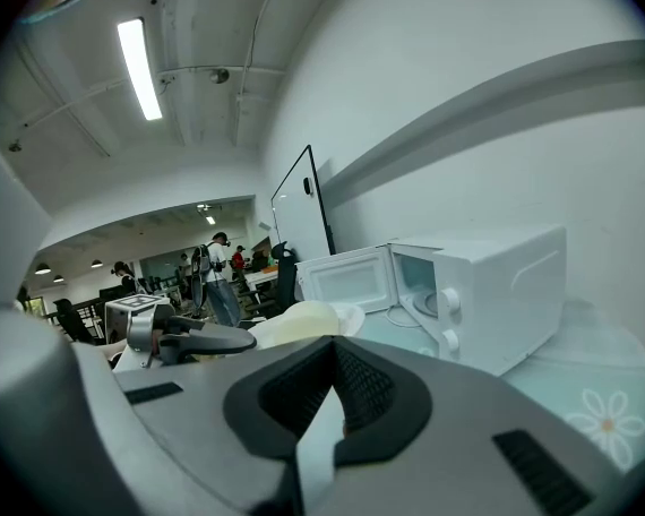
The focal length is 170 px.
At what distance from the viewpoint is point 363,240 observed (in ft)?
4.088

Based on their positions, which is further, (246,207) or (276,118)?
(246,207)

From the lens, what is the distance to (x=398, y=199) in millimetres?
905

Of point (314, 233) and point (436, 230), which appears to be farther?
point (314, 233)

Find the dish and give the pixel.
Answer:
[301,325]

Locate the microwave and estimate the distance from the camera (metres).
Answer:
(488, 286), 0.176 metres

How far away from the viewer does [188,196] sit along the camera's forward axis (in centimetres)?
237.0

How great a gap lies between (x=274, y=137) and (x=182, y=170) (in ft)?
5.914

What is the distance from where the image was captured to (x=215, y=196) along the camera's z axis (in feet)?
8.406

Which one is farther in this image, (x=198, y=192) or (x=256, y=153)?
(x=256, y=153)

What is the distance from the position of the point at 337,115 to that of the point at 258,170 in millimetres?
2405

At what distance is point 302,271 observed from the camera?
661mm

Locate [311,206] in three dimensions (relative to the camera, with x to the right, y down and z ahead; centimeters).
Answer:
(-7.8, -36.3, 117.6)

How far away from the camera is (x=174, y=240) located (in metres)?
4.054

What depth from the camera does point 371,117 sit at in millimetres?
719

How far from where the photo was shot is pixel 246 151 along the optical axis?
2.756 metres

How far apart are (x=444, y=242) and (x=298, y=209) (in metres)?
1.237

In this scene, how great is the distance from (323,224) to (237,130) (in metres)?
2.630

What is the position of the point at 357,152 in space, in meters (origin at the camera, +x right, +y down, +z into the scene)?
(0.198, -0.620, 0.887)
